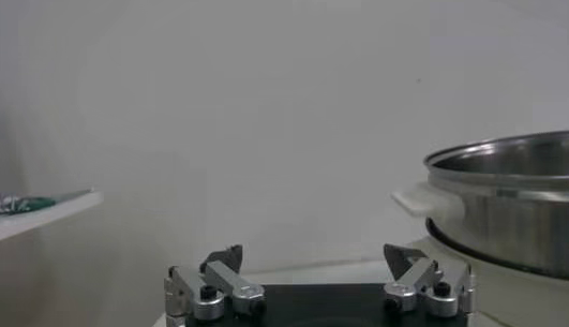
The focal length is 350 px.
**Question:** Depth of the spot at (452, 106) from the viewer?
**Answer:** Around 62.6 cm.

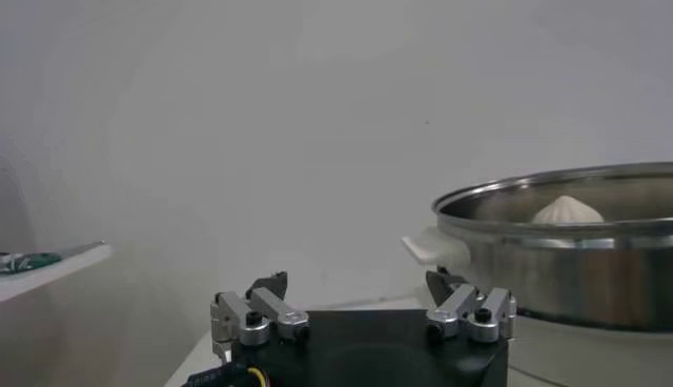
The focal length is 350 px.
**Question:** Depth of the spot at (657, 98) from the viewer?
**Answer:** Around 61.4 cm.

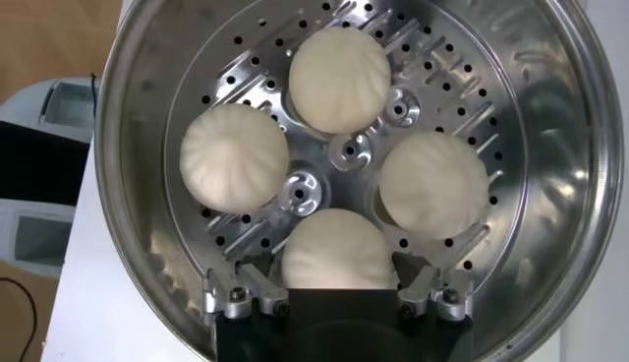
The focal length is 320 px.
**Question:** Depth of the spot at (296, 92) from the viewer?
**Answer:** Around 22.6 cm.

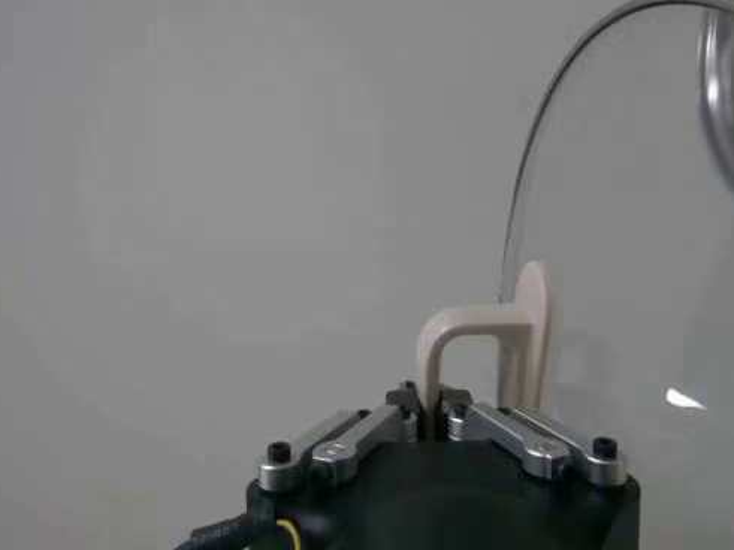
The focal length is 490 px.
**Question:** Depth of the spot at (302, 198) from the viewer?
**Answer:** Around 58.5 cm.

